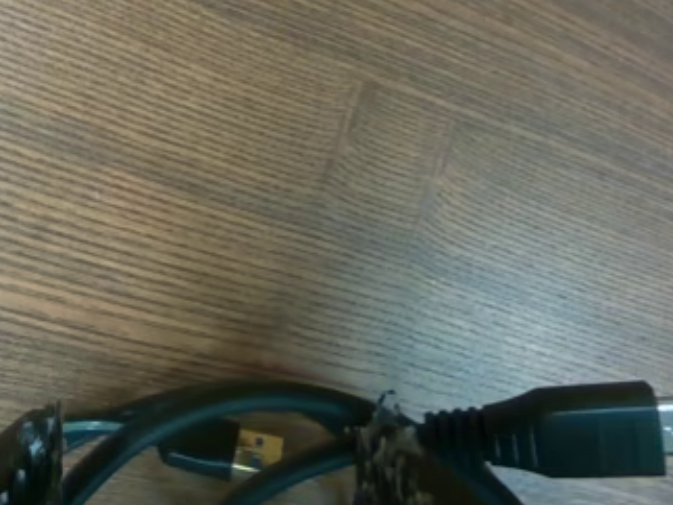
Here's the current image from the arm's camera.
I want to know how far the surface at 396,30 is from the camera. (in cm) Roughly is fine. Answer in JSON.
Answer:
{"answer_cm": 21}
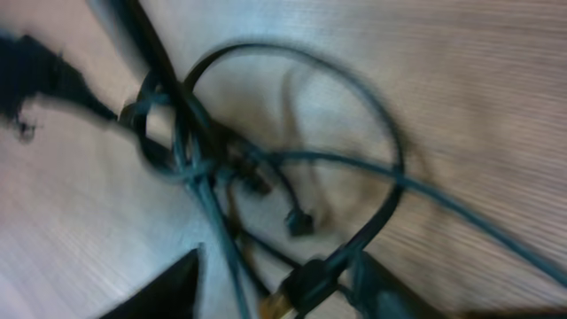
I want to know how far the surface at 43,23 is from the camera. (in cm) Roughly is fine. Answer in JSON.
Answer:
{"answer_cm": 30}
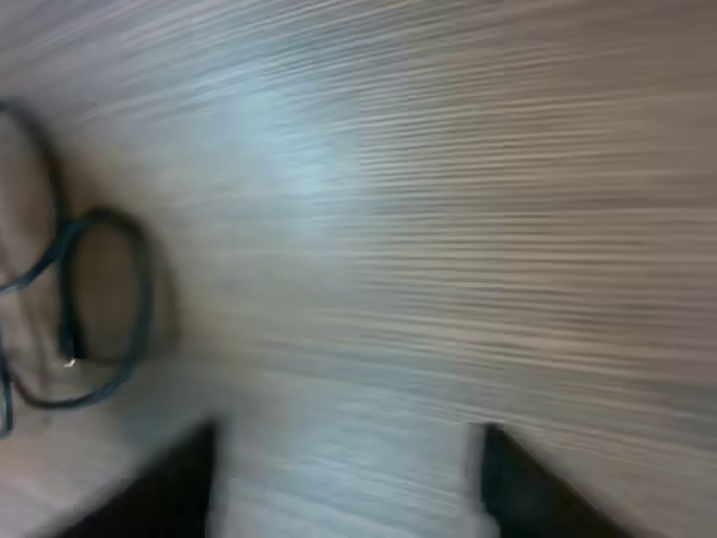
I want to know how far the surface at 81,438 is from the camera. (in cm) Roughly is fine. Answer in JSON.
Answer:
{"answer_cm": 31}
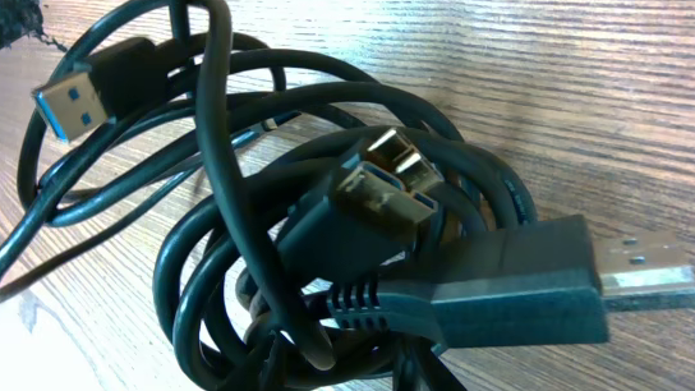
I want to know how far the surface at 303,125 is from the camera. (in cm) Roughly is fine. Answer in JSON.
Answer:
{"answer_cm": 19}
